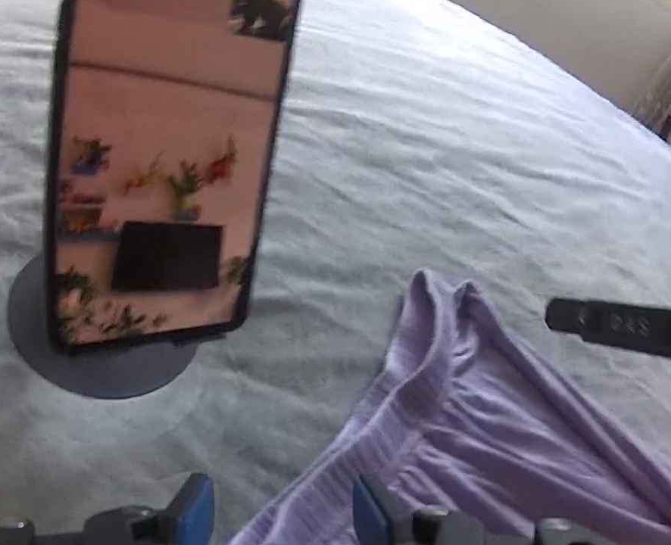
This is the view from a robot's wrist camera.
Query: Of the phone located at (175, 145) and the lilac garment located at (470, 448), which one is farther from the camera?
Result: Of the lilac garment located at (470, 448) and the phone located at (175, 145), the one farther from the camera is the lilac garment.
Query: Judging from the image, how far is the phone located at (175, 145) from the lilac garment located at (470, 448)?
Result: A straight line from the phone located at (175, 145) to the lilac garment located at (470, 448) would be 180 mm long.
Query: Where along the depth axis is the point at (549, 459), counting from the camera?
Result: Relative to the camera, the point at (549, 459) sits at a depth of 276 mm.
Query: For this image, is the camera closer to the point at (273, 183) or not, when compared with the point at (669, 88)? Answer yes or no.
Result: Yes
